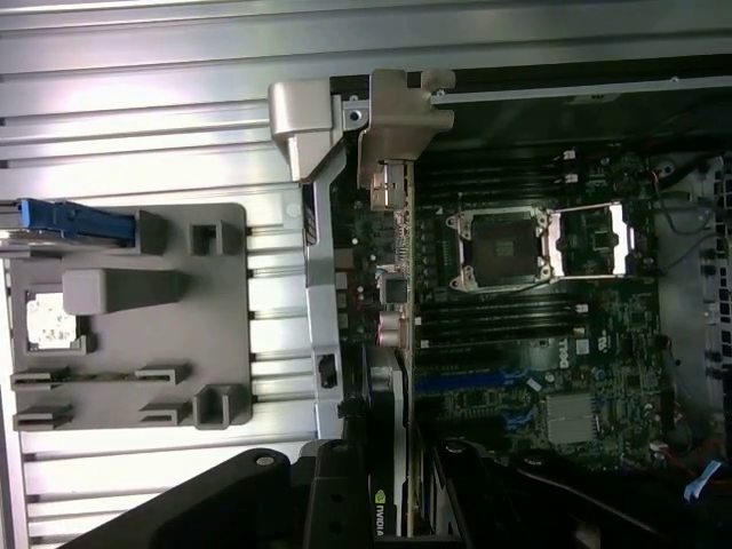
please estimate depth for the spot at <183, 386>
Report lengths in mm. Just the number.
419
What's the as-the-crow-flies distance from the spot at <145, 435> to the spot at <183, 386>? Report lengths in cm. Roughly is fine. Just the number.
6
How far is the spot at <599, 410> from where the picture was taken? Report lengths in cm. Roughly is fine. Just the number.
41
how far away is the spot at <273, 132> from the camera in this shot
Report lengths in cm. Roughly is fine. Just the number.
26
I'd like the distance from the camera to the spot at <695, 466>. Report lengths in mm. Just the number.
406
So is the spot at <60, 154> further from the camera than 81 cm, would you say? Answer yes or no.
no
